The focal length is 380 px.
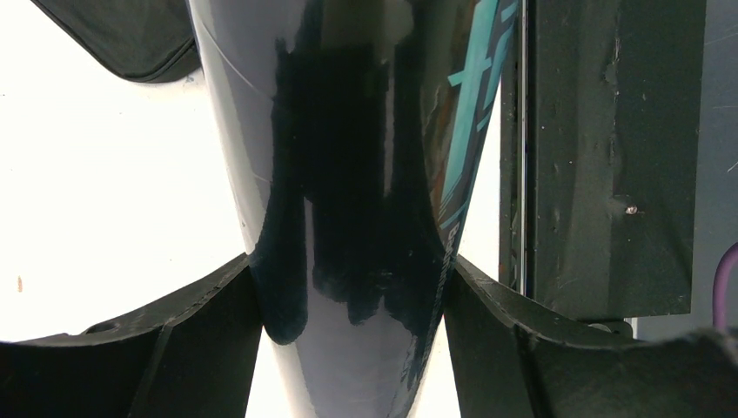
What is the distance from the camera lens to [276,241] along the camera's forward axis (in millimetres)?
96

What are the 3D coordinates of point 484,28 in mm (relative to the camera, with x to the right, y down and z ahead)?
(22, -36, 72)

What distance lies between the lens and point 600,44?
0.282 m

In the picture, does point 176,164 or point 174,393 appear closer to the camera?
point 174,393

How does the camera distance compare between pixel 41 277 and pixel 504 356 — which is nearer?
pixel 504 356

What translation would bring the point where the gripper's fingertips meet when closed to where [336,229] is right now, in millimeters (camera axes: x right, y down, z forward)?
(-2, -13, -60)

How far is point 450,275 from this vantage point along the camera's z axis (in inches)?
4.70

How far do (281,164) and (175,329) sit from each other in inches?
1.62

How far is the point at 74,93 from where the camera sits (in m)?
0.253

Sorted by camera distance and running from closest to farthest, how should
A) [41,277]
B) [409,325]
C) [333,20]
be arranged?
[333,20], [409,325], [41,277]

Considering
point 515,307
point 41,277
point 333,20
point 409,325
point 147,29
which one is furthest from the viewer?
point 41,277

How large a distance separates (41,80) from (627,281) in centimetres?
45.6

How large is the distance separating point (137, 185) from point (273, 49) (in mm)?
246

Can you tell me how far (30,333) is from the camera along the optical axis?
0.871 ft

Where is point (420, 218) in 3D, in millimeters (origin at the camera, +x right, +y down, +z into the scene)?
(13, 1, 95)

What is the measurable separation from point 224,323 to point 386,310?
46 millimetres

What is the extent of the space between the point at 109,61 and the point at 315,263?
0.782ft

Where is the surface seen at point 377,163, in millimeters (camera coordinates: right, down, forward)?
(2, -11, 80)

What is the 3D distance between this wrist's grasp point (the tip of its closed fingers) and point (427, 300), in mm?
42

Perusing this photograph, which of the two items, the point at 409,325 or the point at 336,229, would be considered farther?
the point at 409,325

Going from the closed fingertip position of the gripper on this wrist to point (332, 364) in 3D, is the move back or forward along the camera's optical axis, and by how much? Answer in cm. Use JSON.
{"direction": "back", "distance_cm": 2.6}

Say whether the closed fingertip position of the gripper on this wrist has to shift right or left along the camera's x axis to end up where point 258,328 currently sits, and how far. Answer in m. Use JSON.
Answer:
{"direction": "left", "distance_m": 0.034}

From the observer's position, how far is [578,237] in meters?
0.295

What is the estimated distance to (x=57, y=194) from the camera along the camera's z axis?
259 millimetres

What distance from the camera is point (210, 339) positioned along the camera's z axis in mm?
96

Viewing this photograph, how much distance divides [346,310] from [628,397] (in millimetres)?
72

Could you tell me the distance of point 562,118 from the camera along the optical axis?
11.26 inches
